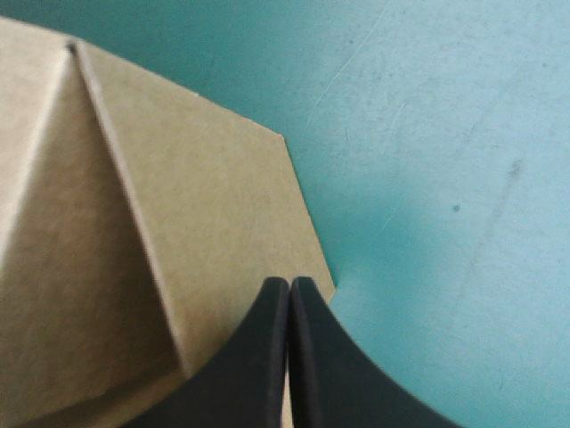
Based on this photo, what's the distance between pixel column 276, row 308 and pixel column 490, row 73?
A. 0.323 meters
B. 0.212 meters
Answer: B.
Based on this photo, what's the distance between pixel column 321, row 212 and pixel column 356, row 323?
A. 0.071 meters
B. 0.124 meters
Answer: A.
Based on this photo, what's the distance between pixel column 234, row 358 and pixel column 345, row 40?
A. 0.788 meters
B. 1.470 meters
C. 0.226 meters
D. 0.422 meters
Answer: C.
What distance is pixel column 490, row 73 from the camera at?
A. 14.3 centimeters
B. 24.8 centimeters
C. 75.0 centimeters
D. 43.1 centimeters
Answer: B.
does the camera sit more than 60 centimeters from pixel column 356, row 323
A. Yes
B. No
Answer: B.
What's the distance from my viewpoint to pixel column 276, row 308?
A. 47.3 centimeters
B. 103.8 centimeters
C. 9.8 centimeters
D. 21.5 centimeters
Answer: C.
